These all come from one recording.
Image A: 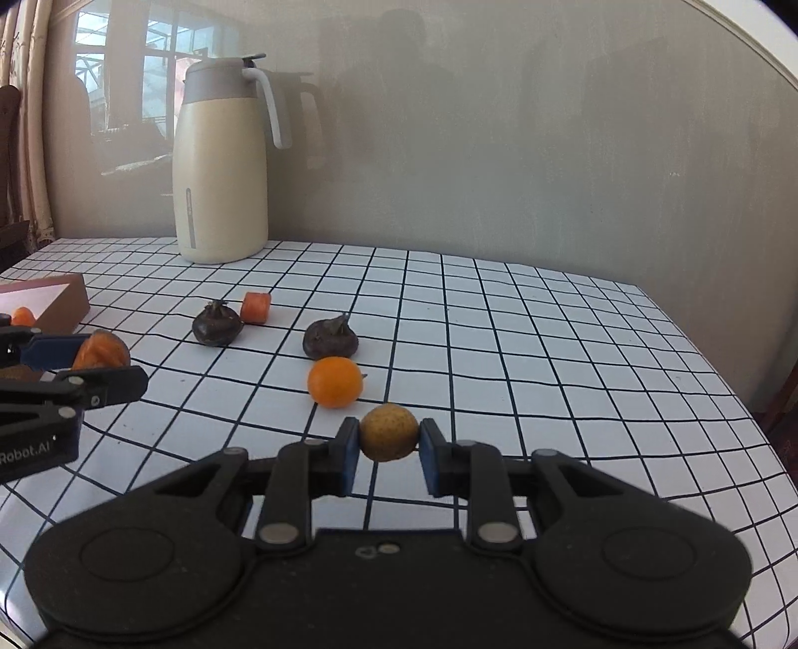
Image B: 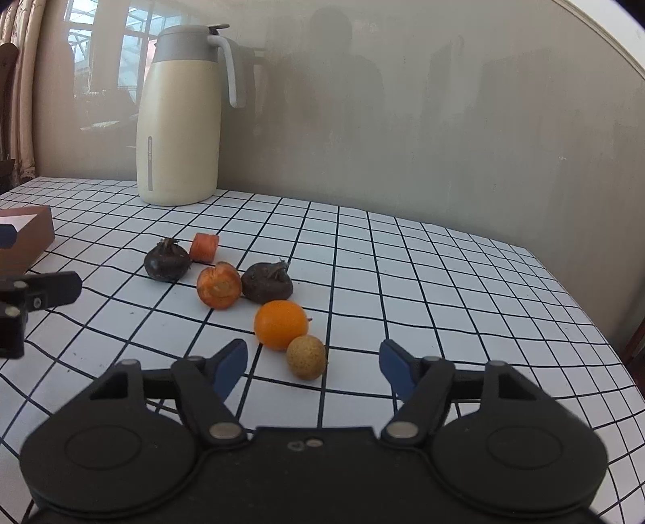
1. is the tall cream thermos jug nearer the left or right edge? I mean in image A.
left
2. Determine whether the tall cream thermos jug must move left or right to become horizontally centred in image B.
right
